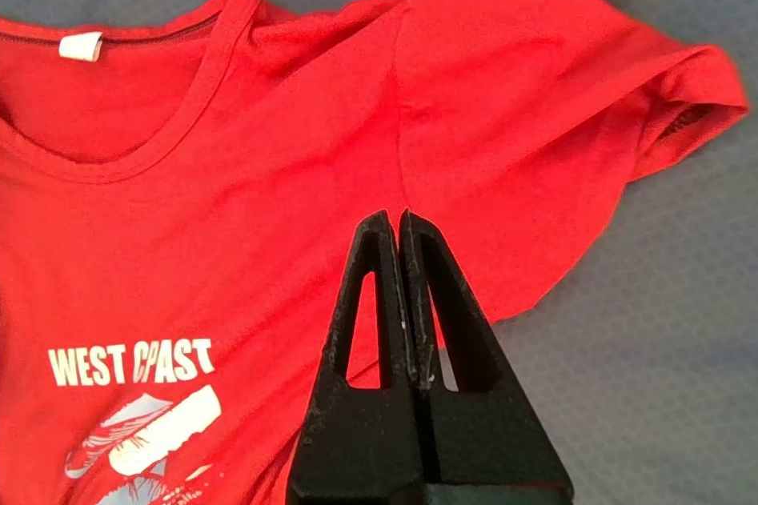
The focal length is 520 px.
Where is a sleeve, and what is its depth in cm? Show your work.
Position in the image: (560, 102)
Opposite edges: (409, 206), (622, 14)
Size in the image = √((622 - 409)² + (206 - 14)²) = 287 px
Real size ≈ 13.7 cm
Distance from the camera = focal length · real size / size in the image = 520 · 13.7 / 287 = 24.8 cm
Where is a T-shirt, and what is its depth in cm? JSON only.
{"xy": [115, 200], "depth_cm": 32.8}
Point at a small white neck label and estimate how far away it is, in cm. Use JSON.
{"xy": [80, 46], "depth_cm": 31.2}
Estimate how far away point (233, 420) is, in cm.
32.2
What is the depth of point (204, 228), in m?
0.313
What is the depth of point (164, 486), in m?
0.343
